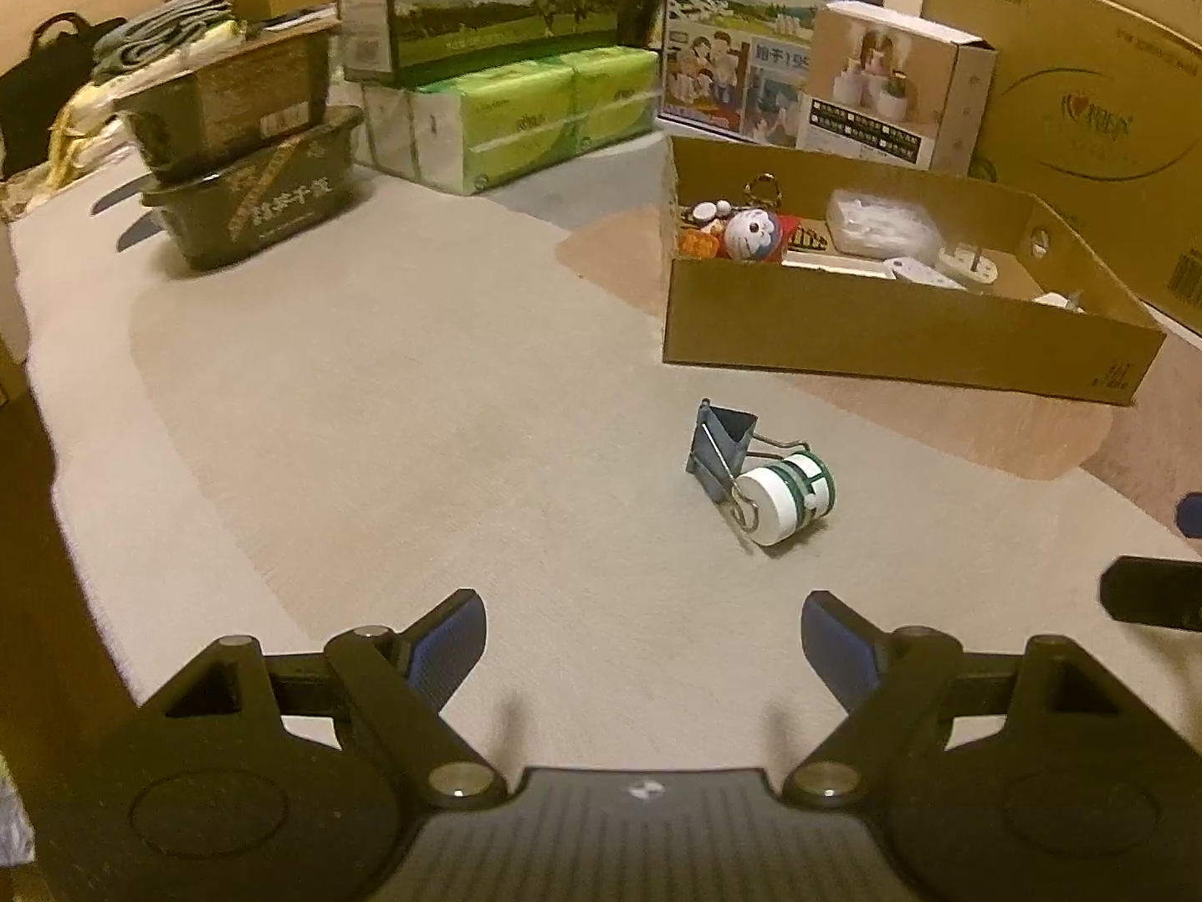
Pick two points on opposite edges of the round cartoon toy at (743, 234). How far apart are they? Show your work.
True size: about 3.6 cm
Endpoints: (723, 234), (780, 234)
Size in the image = 780 - 723 = 57 px
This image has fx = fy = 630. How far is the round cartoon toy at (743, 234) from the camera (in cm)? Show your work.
Distance from the camera = focal length * true size / size in the image = 630 * 3.6 / 57 = 39.8 cm
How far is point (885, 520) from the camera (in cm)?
27.1
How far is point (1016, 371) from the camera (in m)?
0.330
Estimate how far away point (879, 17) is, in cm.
40.0
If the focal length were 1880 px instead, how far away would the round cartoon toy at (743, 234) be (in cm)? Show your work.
Distance from the camera = focal length * true size / size in the image = 1880 * 3.6 / 57 = 118.7 cm
